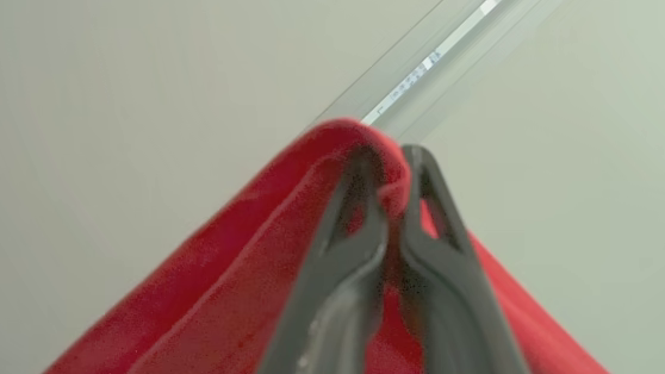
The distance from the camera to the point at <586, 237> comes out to 62.3 cm.
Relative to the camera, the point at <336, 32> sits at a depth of 41.1 cm.
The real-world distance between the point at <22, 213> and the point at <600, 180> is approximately 52.1 cm.
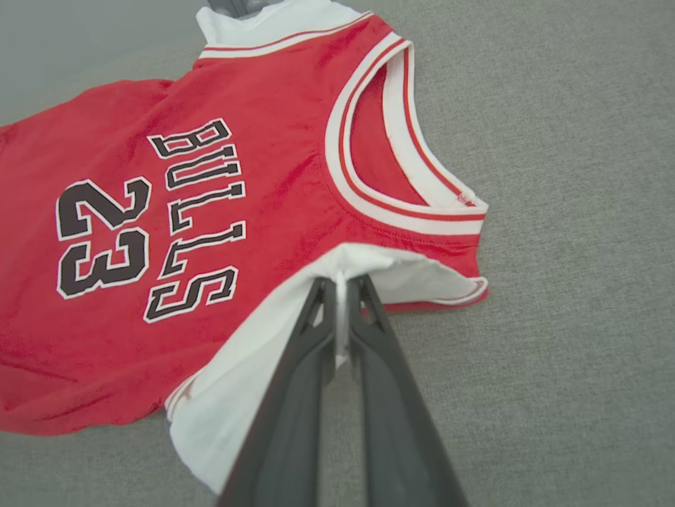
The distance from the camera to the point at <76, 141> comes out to 29.3 cm.
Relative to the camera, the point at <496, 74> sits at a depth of 24.8 cm.
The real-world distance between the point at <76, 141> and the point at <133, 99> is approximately 6.5 cm.
